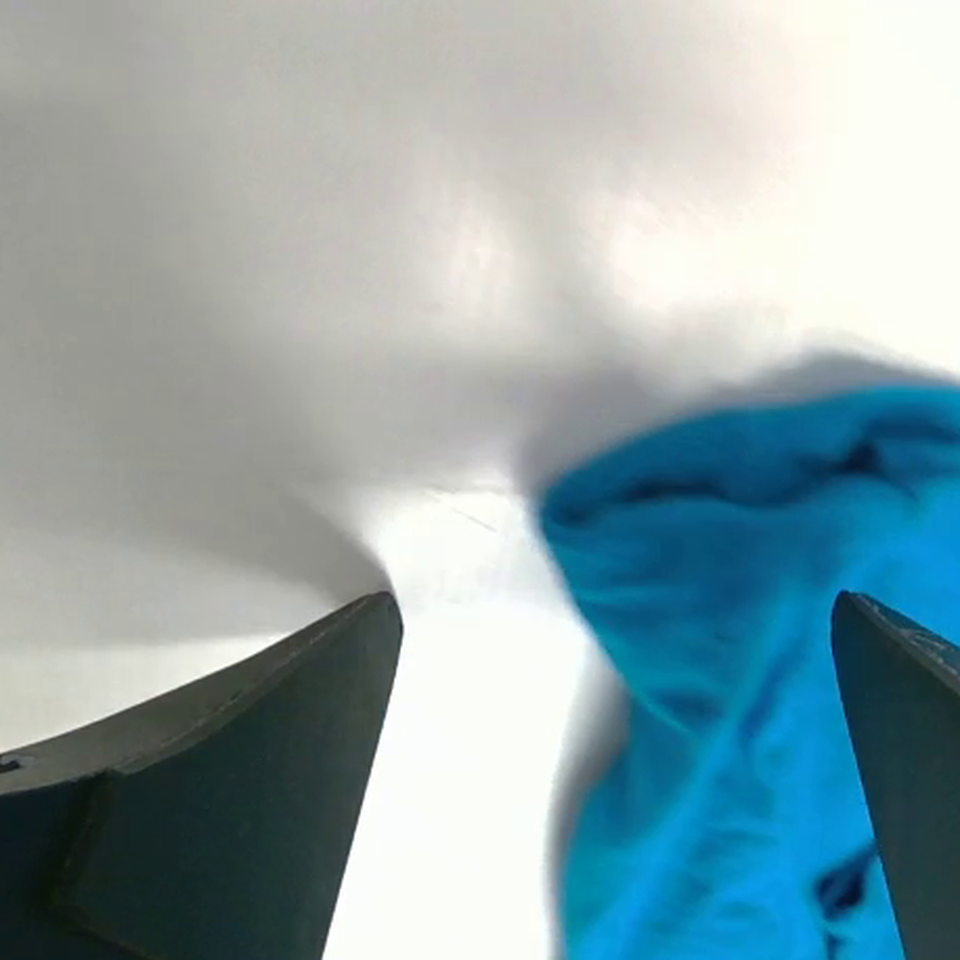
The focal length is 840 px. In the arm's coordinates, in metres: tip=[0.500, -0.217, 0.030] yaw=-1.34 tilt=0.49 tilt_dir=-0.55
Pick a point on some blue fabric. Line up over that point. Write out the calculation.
Blue fabric: at (724, 881)
Spot straight below the gripper: (564, 560)
Gap right in the picture ≈ 0.034 m
Gap up in the picture ≈ -0.094 m
Picture right, in the arm's axes = (cos(yaw), sin(yaw)) = (cos(-1.34), sin(-1.34)) = (0.229, -0.973)
Picture up, in the arm's axes = (-sin(yaw), cos(yaw)) = (0.973, 0.229)
Move = gap right × picture right + gap up × picture up = 0.034 × (0.229, -0.973) + (-0.094) × (0.973, 0.229) = (-0.084, -0.055) m
Goal = tip + move = (0.500, -0.217) + (-0.084, -0.055) = (0.416, -0.272) m
Distance to move = √((-0.084)² + (-0.055)²) = 0.100 m
Already lined up (within 0.02 m)? 0.100 ≥ 0.02, so no
